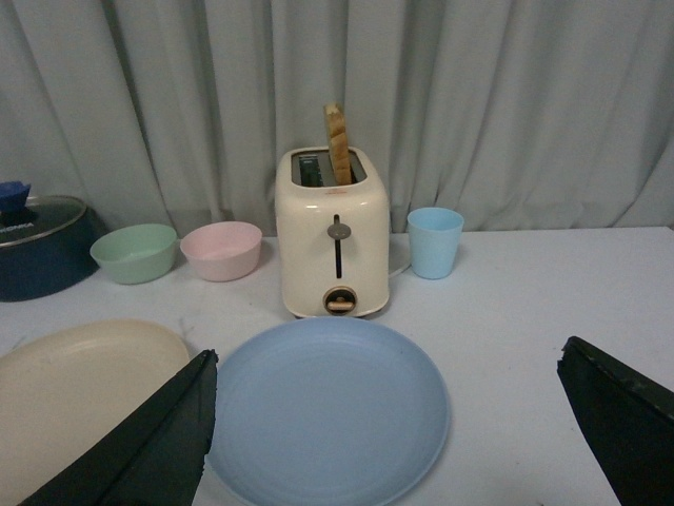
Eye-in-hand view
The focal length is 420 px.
How far is the light blue plate at (326, 410) from where the picture was taken? Use inches. Roughly is fine.
=> 16
How far is point (336, 116) from where the picture was taken? Use inches. Roughly is fine.
=> 19
How far is the cream-beige plate at (73, 406) from where the picture was taken? Use inches. Roughly is fine.
=> 16
